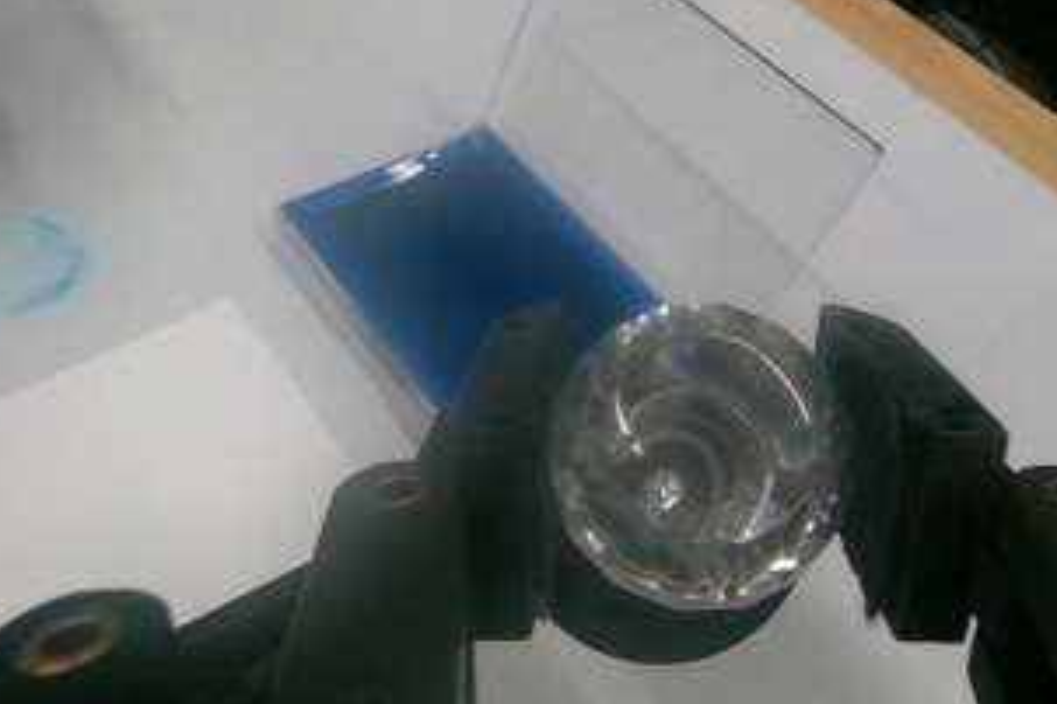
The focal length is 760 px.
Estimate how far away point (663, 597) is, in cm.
8.3
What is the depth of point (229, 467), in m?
0.218
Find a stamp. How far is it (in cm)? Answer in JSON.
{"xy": [694, 453], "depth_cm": 8.8}
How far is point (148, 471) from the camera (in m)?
0.213
